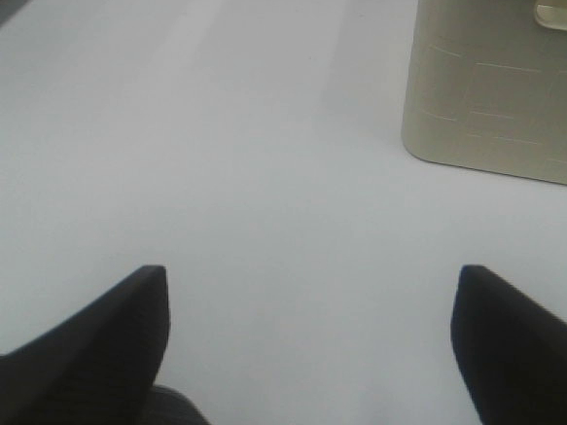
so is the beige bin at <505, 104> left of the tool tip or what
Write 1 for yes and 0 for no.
0

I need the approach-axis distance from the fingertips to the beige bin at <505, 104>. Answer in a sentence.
That'd be 275 millimetres.

